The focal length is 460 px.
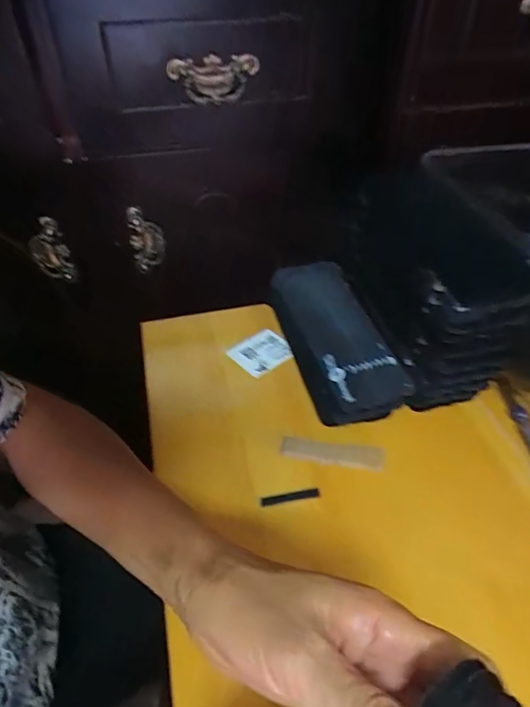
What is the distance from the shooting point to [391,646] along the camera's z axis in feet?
0.565

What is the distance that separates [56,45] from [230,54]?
163 mm

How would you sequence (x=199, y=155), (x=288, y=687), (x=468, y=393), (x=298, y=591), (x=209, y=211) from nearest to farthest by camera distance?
(x=288, y=687), (x=298, y=591), (x=468, y=393), (x=199, y=155), (x=209, y=211)

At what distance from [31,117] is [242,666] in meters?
0.522

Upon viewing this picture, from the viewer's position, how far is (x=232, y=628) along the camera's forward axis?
0.181 metres

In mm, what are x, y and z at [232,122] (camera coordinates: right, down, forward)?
(-35, -251, 498)

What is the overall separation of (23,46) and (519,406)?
563 millimetres

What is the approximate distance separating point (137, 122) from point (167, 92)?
50 millimetres

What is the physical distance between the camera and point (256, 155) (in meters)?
0.547

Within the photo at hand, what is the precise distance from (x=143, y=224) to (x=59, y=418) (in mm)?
313

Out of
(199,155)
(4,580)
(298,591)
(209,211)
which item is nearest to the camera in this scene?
(298,591)

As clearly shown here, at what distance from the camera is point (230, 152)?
1.748ft

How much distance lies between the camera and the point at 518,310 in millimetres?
348

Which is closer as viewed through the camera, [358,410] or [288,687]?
[288,687]

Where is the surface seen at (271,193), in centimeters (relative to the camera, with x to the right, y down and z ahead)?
(0.8, -21.2, 61.1)

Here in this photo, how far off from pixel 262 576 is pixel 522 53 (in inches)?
25.49

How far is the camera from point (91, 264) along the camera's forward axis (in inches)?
23.56

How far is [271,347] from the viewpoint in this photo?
1.594 ft

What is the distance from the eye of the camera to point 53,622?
333mm

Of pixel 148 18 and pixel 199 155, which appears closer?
pixel 148 18

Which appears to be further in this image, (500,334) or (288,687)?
(500,334)

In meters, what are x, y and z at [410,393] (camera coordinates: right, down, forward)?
(0.124, 0.034, 0.393)

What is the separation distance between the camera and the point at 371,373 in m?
0.412
